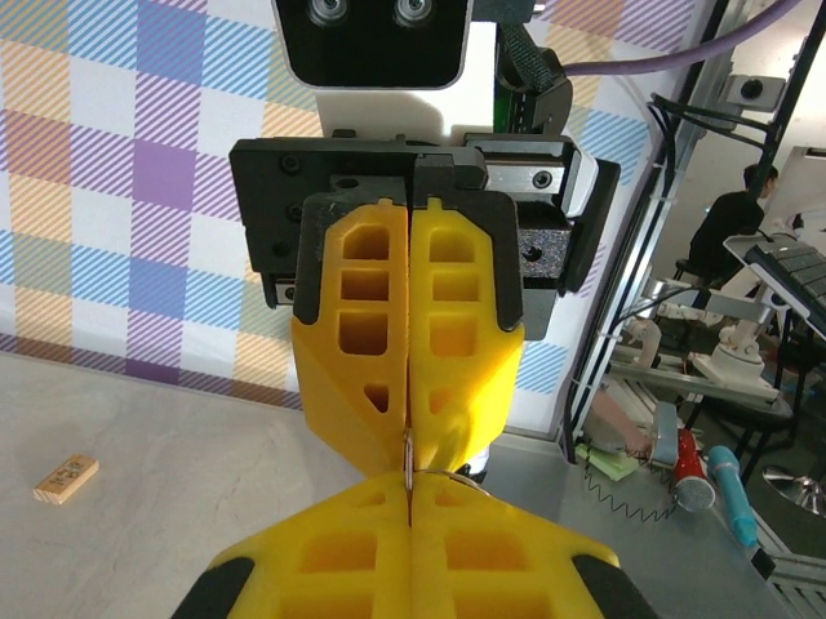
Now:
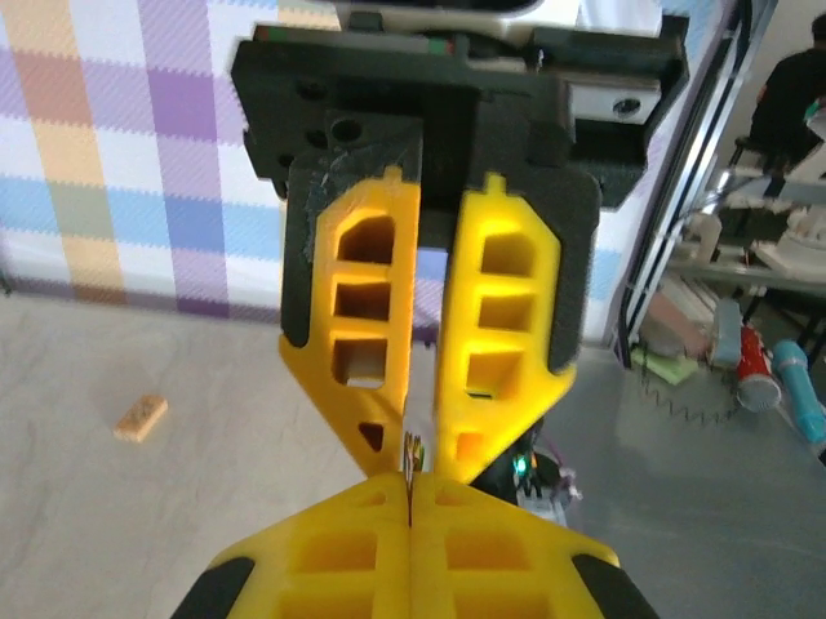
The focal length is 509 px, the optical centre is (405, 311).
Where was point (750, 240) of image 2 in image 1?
[688, 351]
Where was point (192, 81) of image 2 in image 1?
[176, 154]
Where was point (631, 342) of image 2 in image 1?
[576, 436]
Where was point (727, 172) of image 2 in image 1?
[661, 282]
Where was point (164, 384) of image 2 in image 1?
[98, 446]
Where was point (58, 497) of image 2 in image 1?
out of view
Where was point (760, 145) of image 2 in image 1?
[697, 267]
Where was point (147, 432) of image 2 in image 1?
[71, 494]
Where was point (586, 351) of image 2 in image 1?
[532, 441]
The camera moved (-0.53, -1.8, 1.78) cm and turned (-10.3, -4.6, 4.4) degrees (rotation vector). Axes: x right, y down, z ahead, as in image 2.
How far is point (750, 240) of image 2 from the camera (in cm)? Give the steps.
Same point in image 1: (688, 351)
Lens distortion: small
Corrected for the turn = (688, 351) rotated by (10.3, 4.6, -4.4) degrees = (745, 234)
Disparity in y = 234 - 240 = -6 px, too small to triangulate
Depth by eye: about 125.1 cm
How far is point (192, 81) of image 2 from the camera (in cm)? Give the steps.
Same point in image 1: (176, 154)
Lens distortion: small
Corrected for the turn = (176, 154) rotated by (10.3, 4.6, -4.4) degrees = (194, 72)
Disparity in y = 72 - 81 = -9 px, too small to triangulate
Depth by eye: about 67.6 cm
